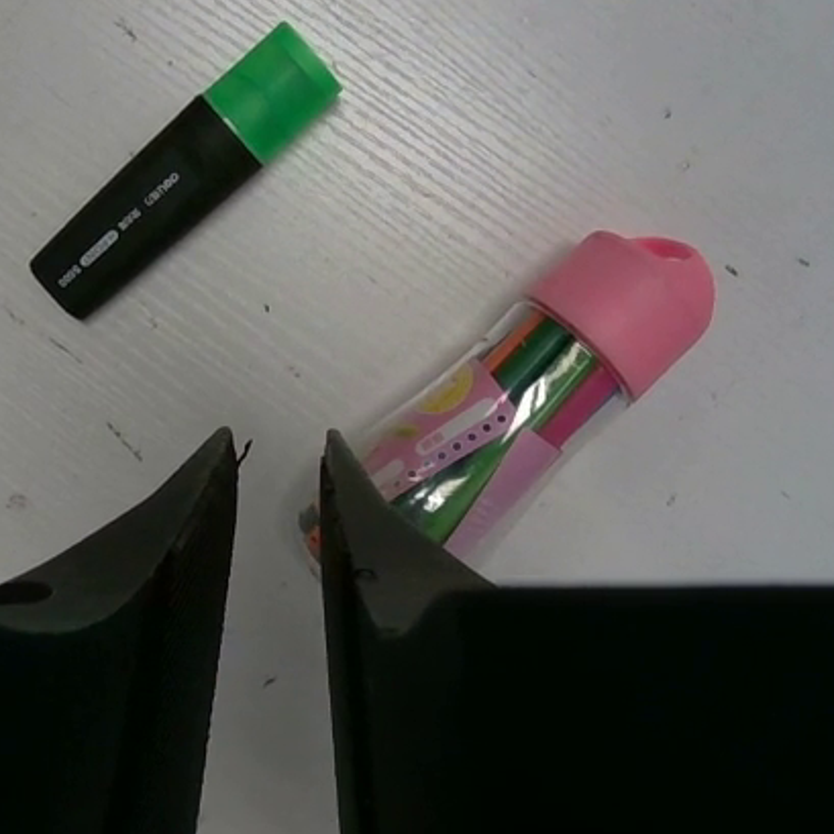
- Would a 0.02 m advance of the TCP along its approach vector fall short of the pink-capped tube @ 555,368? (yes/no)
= yes
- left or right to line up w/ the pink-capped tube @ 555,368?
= right
